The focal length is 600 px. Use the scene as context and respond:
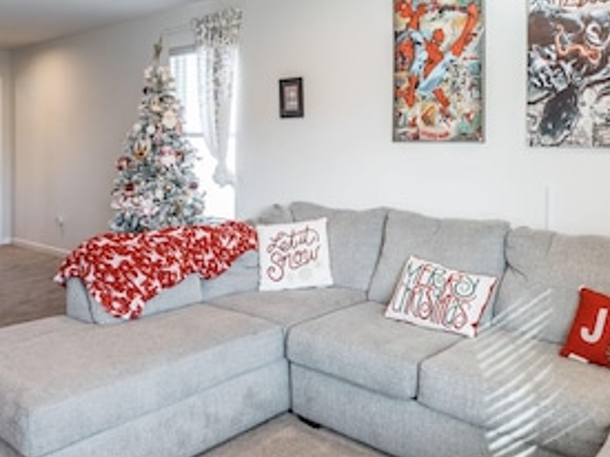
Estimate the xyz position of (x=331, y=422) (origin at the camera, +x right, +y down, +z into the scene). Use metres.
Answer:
(0.13, 0.87, 2.88)

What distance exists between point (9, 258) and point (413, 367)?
19.3ft

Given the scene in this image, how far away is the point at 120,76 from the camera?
5.80 metres

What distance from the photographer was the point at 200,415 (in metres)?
2.70

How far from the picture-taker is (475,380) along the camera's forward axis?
7.72 ft

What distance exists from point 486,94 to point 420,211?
819mm

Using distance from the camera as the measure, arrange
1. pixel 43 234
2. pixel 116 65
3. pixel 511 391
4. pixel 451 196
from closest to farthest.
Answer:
pixel 511 391 < pixel 451 196 < pixel 116 65 < pixel 43 234

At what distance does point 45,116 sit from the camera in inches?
275

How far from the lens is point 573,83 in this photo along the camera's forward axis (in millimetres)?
2875

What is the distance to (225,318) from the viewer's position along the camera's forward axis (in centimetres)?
305

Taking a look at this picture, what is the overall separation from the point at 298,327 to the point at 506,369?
1.01m

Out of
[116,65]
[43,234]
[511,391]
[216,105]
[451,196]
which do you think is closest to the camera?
[511,391]

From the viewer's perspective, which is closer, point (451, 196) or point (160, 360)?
point (160, 360)

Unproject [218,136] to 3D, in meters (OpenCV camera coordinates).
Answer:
(-0.68, -0.76, 4.79)

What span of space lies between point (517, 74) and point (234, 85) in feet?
7.68

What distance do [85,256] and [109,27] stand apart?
365cm

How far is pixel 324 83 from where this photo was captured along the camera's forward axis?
4.03 meters

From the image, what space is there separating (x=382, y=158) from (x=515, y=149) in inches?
35.4

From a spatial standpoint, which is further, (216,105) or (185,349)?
(216,105)

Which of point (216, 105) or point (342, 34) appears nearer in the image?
point (342, 34)

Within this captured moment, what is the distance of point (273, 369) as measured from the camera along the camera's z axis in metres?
2.99

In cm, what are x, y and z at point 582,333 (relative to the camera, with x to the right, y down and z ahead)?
(114, 42, 246)

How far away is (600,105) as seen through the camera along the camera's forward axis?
2.80 m
